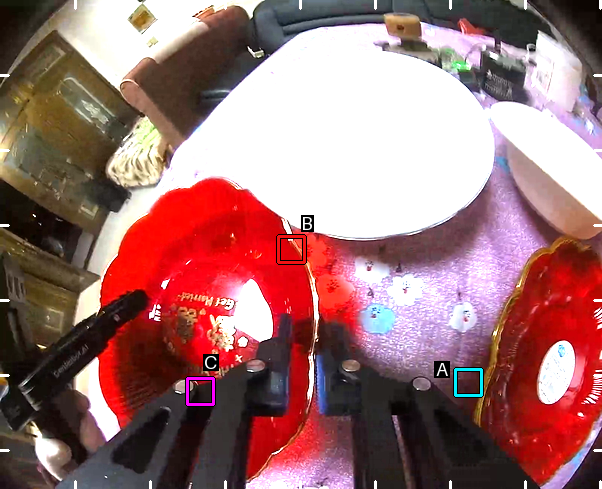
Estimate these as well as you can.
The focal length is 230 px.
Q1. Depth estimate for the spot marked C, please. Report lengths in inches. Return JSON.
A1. {"value_in": 2.7}

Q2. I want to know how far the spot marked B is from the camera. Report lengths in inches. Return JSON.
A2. {"value_in": 5.2}

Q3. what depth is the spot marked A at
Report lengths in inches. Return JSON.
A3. {"value_in": 3.5}

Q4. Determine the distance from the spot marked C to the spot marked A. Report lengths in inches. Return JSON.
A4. {"value_in": 5.3}

